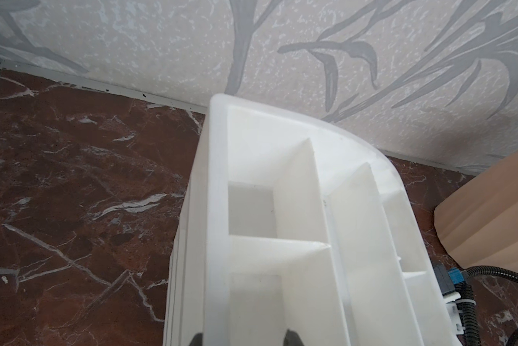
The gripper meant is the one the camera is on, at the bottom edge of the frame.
1. With a tolerance of 2 cm, is the gripper pointed at the white organizer at <299, 250>? Write 1 for yes and 0 for no.
0
2. What is the projected distance from the fingertips to the white organizer at <299, 250> along the approach direction?
~6.7 cm
